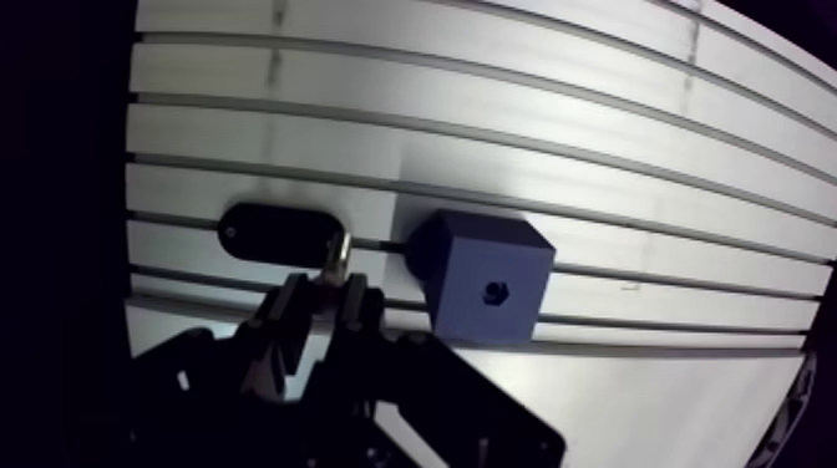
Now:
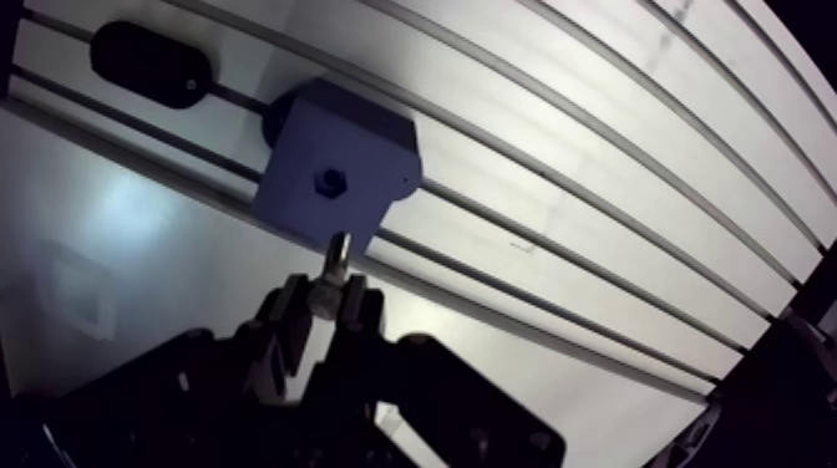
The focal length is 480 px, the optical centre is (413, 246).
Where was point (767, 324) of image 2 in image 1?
[830, 268]
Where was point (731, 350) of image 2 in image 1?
[808, 302]
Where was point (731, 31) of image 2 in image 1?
[730, 53]
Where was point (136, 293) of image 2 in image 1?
hidden
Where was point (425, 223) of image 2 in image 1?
[558, 297]
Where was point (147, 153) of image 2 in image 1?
hidden
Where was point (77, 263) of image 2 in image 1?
hidden
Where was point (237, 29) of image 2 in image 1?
[355, 186]
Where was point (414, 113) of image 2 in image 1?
[524, 214]
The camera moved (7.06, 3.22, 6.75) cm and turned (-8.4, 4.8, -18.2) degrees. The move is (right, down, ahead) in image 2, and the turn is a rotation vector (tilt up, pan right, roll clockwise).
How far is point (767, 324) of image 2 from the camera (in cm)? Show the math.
Same point in image 1: (830, 268)
Lens distortion: too large to triangulate
Estimated depth ≈ 42.7 cm
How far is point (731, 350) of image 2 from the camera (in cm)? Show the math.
Same point in image 1: (808, 302)
Lens distortion: too large to triangulate
Estimated depth ≈ 44.5 cm
